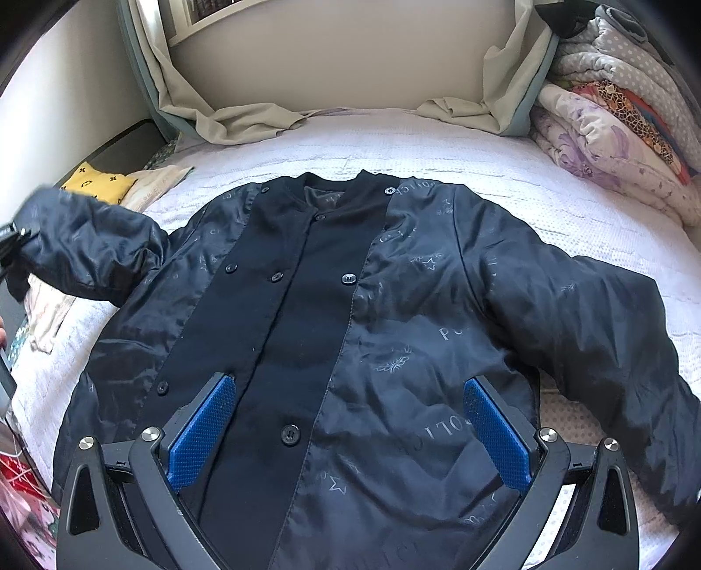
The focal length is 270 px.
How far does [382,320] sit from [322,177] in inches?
13.19

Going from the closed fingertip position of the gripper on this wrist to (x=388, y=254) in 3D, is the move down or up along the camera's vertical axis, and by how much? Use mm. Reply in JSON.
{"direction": "up", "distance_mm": 83}

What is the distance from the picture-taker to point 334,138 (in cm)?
58.2

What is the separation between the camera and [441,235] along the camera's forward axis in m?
0.262

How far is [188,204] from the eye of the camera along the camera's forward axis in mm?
502

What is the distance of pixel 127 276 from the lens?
11.14 inches

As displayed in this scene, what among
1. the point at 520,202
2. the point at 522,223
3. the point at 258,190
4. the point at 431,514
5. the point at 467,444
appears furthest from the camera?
the point at 258,190

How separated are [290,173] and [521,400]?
51.4 cm

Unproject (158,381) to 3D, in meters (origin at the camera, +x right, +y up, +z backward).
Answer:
(-0.191, -0.083, -0.218)

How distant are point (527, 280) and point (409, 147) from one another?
44.6 centimetres

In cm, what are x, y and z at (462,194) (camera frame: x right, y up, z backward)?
(14.2, 12.9, -29.1)

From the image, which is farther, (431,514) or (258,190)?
(258,190)

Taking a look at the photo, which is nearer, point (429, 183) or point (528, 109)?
point (429, 183)

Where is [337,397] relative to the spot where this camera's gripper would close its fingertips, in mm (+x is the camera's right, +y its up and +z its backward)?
(-8, -36, -64)

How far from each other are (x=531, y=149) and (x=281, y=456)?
0.749 meters

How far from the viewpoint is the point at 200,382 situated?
216 millimetres

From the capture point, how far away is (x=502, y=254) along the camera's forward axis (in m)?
0.207

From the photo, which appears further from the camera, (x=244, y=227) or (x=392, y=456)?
(x=244, y=227)

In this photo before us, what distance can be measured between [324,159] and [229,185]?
212mm

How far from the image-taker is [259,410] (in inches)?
7.65

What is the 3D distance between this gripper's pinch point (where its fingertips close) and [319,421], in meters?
0.076

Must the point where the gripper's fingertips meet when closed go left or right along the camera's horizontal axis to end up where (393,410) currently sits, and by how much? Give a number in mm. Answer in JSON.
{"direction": "right", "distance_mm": 32}

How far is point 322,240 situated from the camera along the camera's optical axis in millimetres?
322

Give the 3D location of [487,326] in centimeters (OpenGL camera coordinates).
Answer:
(11.2, -2.1, -19.3)

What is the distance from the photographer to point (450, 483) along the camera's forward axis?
0.128 m

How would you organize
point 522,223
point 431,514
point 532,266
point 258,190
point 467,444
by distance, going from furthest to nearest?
1. point 258,190
2. point 522,223
3. point 532,266
4. point 467,444
5. point 431,514

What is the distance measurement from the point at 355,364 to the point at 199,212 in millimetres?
374
